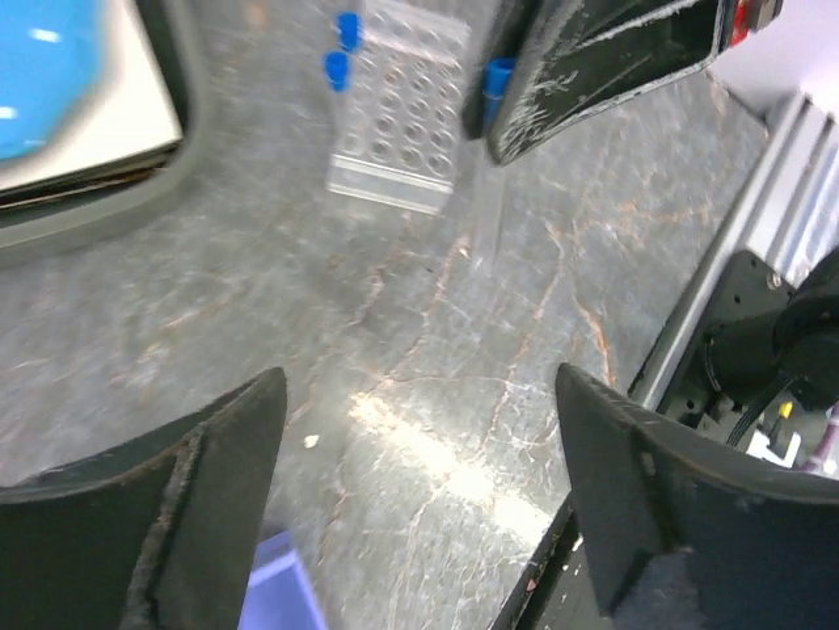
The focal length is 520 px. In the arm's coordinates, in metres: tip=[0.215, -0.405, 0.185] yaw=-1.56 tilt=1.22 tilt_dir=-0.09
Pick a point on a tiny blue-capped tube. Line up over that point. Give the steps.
Tiny blue-capped tube: pixel (348, 22)
Going straight down, the gripper lands at: (352, 437)
Offset right in the picture ≈ -0.024 m
Offset up in the picture ≈ 0.202 m
Picture right, in the arm's axes = (cos(yaw), sin(yaw)) = (cos(-1.56), sin(-1.56)) = (0.011, -1.000)
Picture up, in the arm's axes = (-sin(yaw), cos(yaw)) = (1.000, 0.011)
Move = offset right * picture right + offset up * picture up = -0.024 * (0.011, -1.000) + 0.202 * (1.000, 0.011) = (0.202, 0.026) m
New position = tip + move = (0.215, -0.405) + (0.202, 0.026) = (0.417, -0.379) m
Length of the move = sqrt(0.202^2 + 0.026^2) = 0.204 m
Lined up before the move (within 0.02 m)? 0.204 >= 0.02, so no
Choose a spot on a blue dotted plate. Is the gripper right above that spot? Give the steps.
Blue dotted plate: pixel (50, 38)
Going straight down, the gripper lands at: (352, 437)
Offset right in the picture ≈ -0.171 m
Offset up in the picture ≈ 0.190 m
Picture right, in the arm's axes = (cos(yaw), sin(yaw)) = (cos(-1.56), sin(-1.56)) = (0.011, -1.000)
Picture up, in the arm's axes = (-sin(yaw), cos(yaw)) = (1.000, 0.011)
Move = offset right * picture right + offset up * picture up = -0.171 * (0.011, -1.000) + 0.190 * (1.000, 0.011) = (0.188, 0.173) m
New position = tip + move = (0.215, -0.405) + (0.188, 0.173) = (0.403, -0.232) m
Length of the move = sqrt(0.188^2 + 0.173^2) = 0.255 m
Lined up (within 0.02 m)? 0.255 >= 0.02, so no
